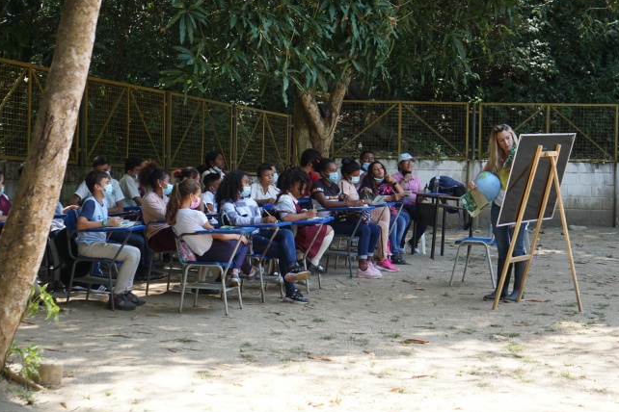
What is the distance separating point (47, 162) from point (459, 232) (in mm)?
13810

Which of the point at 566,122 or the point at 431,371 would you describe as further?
the point at 566,122

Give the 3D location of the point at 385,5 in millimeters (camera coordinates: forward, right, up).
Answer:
(10432, 861, 2287)

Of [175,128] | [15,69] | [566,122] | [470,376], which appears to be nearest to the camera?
[470,376]

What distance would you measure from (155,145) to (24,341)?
7.86 m

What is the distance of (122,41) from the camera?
16.5 metres

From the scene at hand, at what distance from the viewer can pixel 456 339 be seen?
7.18 metres

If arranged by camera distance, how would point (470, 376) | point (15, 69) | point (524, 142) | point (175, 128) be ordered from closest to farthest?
point (470, 376), point (524, 142), point (15, 69), point (175, 128)

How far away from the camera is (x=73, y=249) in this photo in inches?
327

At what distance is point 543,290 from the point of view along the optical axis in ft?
32.3

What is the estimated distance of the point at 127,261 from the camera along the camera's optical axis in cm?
814

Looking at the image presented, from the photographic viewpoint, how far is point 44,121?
5.09 metres

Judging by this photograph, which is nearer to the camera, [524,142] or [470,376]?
[470,376]

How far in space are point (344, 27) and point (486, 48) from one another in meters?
6.84

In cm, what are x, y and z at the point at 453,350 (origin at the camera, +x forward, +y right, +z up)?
(675, 106, -107)

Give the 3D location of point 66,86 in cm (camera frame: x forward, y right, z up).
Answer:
(512, -136, 67)

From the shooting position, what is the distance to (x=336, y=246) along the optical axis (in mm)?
12720

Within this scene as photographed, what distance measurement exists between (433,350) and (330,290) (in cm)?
317

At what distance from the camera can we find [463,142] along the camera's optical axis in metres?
19.1

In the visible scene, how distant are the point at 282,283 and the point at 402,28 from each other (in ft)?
15.1

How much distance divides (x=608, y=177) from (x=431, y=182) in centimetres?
707

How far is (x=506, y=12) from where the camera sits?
1403 centimetres

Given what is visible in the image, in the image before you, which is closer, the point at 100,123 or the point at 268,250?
the point at 268,250
